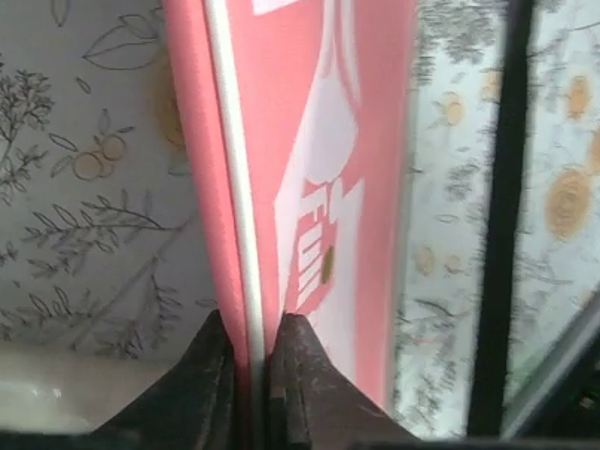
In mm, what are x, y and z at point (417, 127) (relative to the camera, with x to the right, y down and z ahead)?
(51, -42, 283)

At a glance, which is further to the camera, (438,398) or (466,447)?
(438,398)

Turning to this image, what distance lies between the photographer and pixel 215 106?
0.318ft

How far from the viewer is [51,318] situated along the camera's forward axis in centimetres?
20.5

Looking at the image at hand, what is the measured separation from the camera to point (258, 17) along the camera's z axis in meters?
0.103

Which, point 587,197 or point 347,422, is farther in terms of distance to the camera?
point 587,197

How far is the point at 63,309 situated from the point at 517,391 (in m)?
0.256

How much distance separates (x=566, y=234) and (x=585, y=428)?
0.362 ft

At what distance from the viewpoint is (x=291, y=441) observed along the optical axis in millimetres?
74

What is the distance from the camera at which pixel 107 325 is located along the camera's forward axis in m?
0.216

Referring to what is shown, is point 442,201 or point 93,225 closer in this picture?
point 93,225

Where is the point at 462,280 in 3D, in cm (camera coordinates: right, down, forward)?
(7.8, 2.7, 31.4)

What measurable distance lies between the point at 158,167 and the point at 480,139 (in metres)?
0.160

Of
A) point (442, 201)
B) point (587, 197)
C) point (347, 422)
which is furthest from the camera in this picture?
point (587, 197)

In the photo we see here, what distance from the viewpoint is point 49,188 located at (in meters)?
0.199

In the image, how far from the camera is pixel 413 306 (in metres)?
0.298

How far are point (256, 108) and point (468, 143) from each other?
0.215 metres

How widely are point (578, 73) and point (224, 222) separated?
29.4 centimetres

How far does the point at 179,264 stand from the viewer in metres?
0.228

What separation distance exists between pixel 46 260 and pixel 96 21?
7.7cm

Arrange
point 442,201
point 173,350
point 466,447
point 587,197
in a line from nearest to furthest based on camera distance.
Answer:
point 466,447
point 173,350
point 442,201
point 587,197

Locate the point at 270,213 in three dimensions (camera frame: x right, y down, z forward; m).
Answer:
(-0.005, -0.002, 0.115)

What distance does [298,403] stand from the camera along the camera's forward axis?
0.088 m
